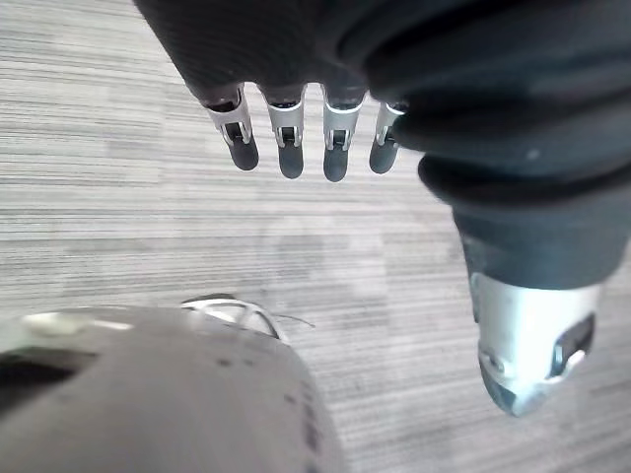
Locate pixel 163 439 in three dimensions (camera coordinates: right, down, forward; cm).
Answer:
(-6.2, 7.4, 11.5)

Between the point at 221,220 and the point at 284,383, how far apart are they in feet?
1.36

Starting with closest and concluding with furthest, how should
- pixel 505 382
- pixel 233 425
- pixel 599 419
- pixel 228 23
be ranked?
pixel 228 23, pixel 505 382, pixel 233 425, pixel 599 419

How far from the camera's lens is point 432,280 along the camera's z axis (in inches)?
27.57

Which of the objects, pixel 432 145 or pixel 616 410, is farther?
pixel 616 410

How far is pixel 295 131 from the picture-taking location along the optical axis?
149 millimetres

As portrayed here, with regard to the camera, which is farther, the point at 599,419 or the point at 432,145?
the point at 599,419

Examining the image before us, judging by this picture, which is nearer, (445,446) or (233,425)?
(233,425)

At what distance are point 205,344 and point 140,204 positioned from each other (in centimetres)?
43.1

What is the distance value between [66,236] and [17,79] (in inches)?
11.08

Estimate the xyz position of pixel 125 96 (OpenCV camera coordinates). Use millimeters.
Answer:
(-354, -264, 536)

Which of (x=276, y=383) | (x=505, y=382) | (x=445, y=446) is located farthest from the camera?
(x=445, y=446)

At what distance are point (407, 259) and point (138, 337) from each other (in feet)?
1.94

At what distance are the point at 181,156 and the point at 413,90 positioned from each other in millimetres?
581

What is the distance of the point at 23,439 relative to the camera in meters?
0.10

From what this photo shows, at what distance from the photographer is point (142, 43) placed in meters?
0.56

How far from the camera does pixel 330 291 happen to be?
62.1cm

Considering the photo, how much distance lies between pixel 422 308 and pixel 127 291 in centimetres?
58.6

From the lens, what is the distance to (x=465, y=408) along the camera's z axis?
690 millimetres

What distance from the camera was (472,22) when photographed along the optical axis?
4.6 centimetres

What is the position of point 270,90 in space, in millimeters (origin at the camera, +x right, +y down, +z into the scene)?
(-17, -48, 93)

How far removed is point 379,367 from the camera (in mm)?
638

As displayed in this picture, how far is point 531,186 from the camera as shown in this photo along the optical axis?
61 millimetres
